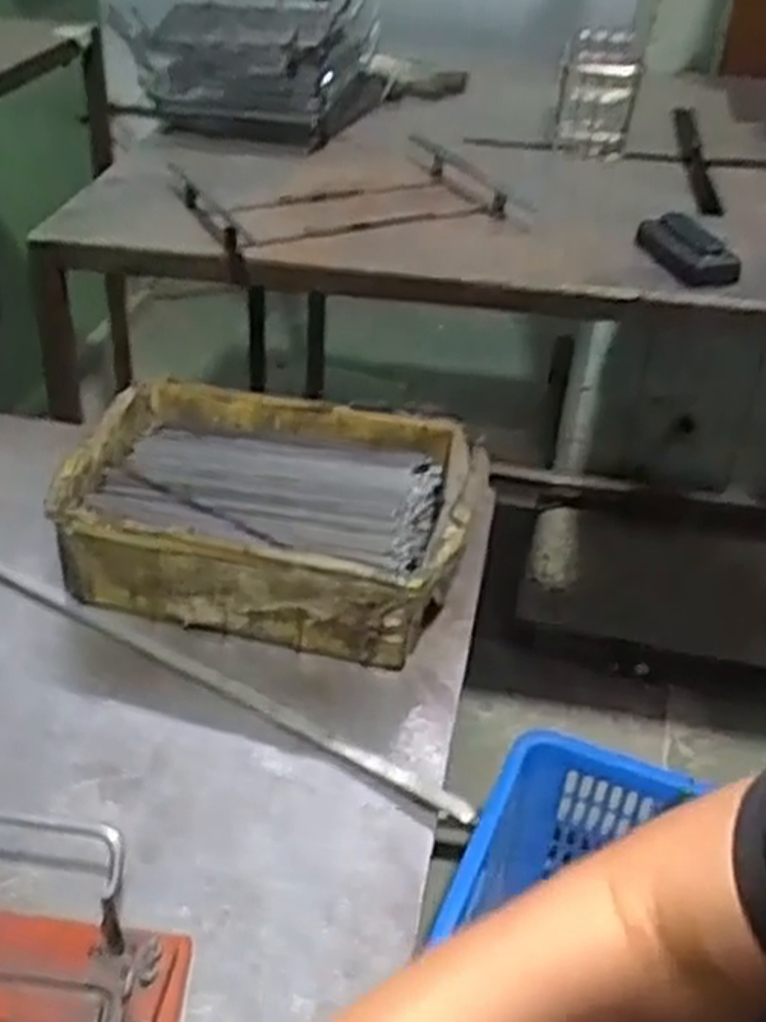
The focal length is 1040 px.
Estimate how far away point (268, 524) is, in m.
0.650
